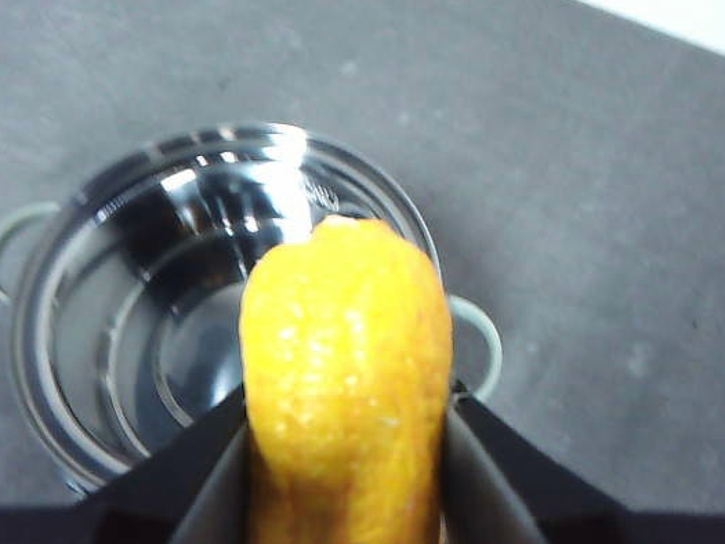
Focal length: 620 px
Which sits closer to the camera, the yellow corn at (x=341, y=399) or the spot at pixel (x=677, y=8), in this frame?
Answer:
the yellow corn at (x=341, y=399)
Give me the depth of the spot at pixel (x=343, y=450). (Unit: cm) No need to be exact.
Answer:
9 cm
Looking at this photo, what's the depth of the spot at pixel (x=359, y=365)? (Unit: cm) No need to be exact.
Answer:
10 cm
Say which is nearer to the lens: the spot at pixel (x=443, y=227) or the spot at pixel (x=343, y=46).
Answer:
the spot at pixel (x=443, y=227)
